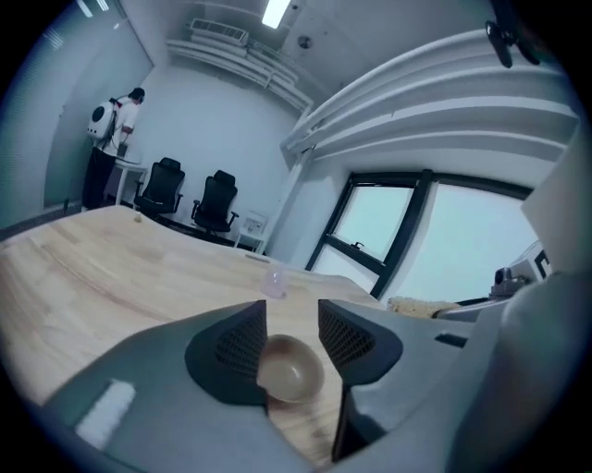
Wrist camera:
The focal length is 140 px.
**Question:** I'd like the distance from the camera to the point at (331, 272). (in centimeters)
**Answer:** 153.1 cm.

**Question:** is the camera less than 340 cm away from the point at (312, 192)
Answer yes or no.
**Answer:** Yes.

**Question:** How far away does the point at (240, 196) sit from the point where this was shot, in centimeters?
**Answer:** 226.7 cm.

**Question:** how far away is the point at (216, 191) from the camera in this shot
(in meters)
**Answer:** 1.976 m.

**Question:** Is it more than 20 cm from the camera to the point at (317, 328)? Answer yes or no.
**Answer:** Yes.

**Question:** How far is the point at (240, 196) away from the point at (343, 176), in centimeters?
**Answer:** 167.9 cm.

